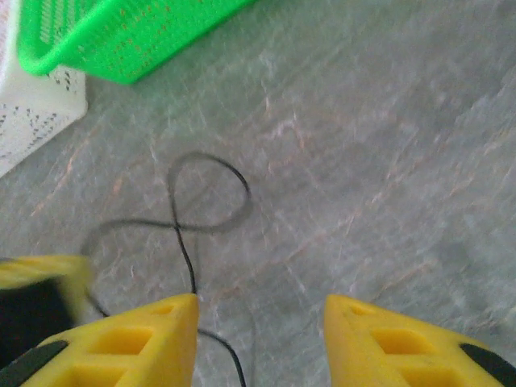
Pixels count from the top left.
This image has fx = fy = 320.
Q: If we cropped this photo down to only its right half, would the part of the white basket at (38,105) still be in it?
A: no
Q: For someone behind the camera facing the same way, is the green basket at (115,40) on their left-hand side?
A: yes
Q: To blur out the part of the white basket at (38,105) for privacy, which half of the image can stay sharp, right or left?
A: right
